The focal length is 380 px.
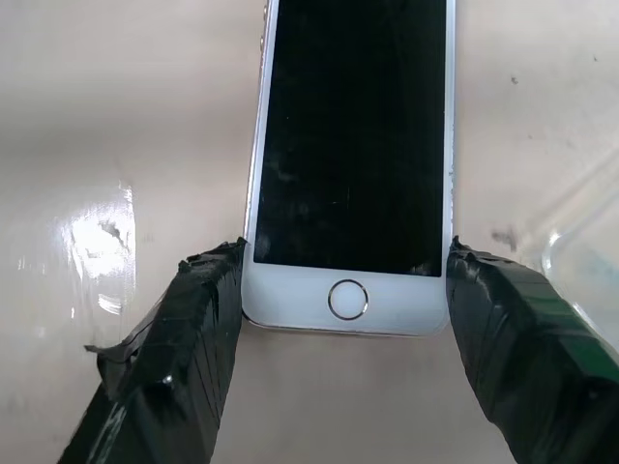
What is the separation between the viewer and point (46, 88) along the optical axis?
4.20 inches

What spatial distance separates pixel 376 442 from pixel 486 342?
0.136ft

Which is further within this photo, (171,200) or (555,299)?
(171,200)

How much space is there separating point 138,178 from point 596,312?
0.439 ft

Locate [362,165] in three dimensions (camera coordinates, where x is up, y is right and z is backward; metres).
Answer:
(0.018, 0.016, -0.104)

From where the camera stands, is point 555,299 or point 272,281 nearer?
point 555,299

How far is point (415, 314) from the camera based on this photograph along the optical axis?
0.312 feet

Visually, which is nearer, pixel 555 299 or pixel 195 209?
pixel 555 299

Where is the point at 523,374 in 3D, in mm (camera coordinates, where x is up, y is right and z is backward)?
(-24, 37, -63)

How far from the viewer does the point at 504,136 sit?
0.114m

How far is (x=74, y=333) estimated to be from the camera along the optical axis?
0.321ft

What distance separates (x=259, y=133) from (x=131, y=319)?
60 mm

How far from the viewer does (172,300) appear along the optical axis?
0.226 ft

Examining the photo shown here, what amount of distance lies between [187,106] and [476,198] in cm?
8.8

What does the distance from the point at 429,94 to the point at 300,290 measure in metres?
0.065

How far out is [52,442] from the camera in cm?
9.2

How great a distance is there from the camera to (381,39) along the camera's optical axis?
0.109 m

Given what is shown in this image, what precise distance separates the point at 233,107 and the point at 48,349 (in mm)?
81

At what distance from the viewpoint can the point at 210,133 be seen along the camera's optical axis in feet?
0.357

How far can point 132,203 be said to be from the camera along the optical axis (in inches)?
4.12

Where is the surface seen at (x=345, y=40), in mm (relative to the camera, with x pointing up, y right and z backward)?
(54, 12, -108)
